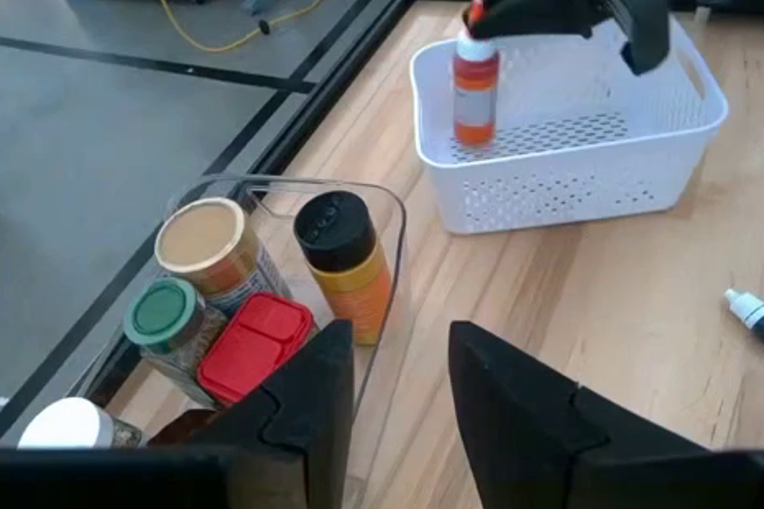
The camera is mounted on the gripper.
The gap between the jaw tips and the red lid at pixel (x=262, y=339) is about 202 millimetres.
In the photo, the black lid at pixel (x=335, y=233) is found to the left of the gripper.
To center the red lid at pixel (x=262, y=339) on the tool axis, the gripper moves 64 millimetres to the left and 91 millimetres down.
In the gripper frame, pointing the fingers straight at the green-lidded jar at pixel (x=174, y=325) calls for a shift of 109 millimetres to the left and 79 millimetres down.
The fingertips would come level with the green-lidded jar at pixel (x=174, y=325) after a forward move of 161 millimetres.
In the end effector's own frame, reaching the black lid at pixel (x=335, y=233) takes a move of 22 millimetres to the left, 34 millimetres down and 185 millimetres forward.
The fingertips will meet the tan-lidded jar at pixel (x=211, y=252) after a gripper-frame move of 95 millimetres to the left, 48 millimetres down and 195 millimetres forward.
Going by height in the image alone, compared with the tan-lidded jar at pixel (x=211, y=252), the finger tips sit lower.
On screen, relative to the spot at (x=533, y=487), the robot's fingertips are higher.
